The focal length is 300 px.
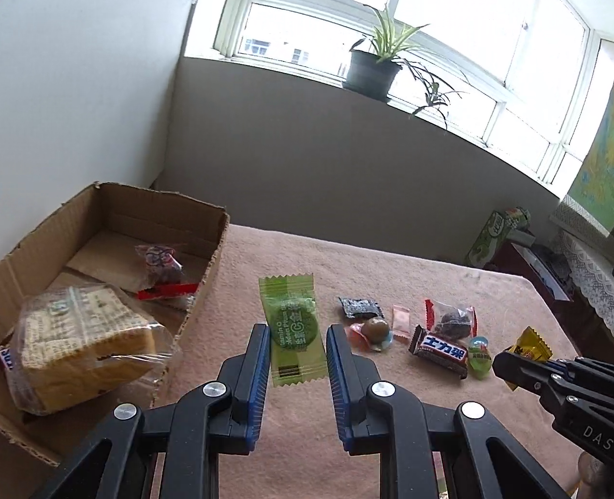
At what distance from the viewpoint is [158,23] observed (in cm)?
38.2

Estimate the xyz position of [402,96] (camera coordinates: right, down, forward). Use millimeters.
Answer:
(529, -838, 1417)

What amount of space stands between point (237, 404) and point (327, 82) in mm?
770

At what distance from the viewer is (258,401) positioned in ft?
0.26

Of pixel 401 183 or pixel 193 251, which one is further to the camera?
pixel 401 183

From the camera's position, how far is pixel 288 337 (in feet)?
0.39

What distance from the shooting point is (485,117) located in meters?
1.50

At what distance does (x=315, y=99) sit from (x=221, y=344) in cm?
65.4

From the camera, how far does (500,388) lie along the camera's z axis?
10.57 inches

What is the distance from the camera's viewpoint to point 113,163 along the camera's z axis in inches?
16.22

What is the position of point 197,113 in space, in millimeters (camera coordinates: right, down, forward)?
(-278, -347, 666)

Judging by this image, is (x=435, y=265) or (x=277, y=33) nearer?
(x=435, y=265)

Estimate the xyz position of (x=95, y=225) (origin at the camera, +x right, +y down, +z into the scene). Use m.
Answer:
(-0.237, -0.029, 0.272)

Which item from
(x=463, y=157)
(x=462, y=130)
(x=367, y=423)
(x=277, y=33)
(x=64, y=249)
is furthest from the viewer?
(x=462, y=130)

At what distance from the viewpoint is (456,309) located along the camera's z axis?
1.032 feet

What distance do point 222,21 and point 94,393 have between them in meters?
1.47

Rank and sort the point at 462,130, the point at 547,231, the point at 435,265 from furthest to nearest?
1. the point at 462,130
2. the point at 547,231
3. the point at 435,265

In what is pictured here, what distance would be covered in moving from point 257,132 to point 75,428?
2.394 ft

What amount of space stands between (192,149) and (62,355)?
720 millimetres

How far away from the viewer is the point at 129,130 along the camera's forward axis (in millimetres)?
439

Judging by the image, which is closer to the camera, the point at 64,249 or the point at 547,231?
the point at 64,249

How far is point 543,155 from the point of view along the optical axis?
1.66m

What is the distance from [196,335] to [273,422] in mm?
98
